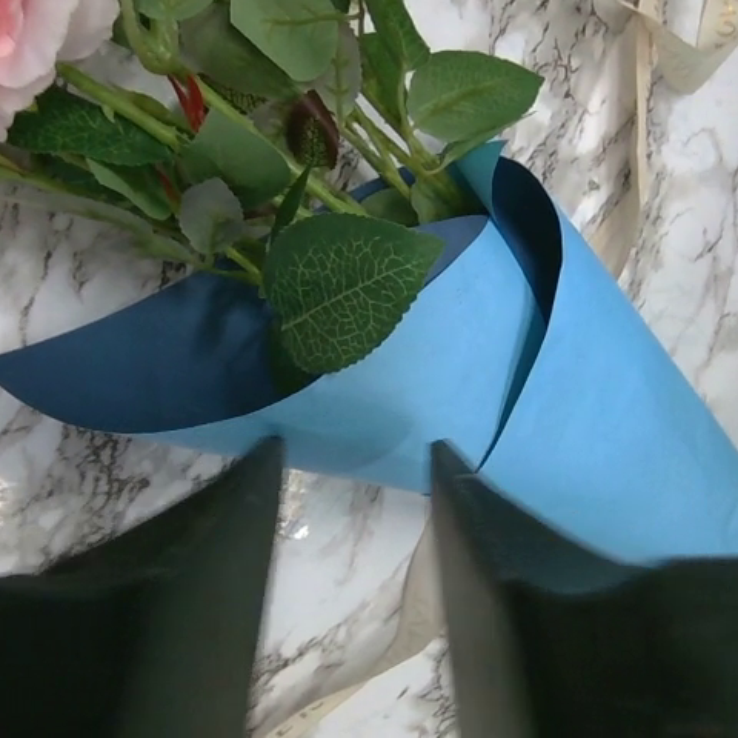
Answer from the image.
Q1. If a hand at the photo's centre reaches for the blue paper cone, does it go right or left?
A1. Right

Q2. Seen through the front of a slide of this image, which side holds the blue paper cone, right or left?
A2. Right

